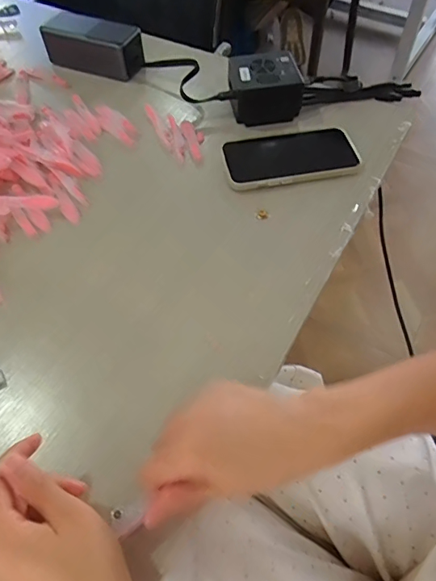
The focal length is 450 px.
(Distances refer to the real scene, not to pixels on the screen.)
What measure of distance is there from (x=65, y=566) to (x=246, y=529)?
5.98 inches

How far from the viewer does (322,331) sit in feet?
3.995

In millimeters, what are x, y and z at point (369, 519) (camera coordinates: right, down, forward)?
(136, 206, 409)

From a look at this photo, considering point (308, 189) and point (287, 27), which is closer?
point (308, 189)

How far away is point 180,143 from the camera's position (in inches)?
20.14

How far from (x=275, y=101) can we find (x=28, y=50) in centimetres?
40.2

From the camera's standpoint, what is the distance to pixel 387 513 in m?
0.407

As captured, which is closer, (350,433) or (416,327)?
(350,433)

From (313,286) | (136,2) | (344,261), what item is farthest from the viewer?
(136,2)

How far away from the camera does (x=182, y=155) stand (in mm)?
501

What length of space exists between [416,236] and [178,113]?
1013mm

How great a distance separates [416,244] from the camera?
4.327 ft

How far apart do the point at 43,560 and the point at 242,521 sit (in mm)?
162

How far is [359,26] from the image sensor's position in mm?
1790

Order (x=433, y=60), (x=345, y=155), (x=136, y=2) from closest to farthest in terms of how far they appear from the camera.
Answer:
(x=345, y=155) < (x=136, y=2) < (x=433, y=60)

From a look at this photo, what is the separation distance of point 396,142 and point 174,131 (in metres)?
0.251

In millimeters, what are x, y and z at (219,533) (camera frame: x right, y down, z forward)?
(1, 187, 349)

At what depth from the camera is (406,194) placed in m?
1.448

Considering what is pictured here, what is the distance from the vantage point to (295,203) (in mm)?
457

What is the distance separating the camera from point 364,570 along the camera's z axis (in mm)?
453

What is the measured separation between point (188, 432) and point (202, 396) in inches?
0.99

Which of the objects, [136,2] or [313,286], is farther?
[136,2]

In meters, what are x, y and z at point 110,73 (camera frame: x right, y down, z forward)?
(-0.138, -0.279, 0.581)
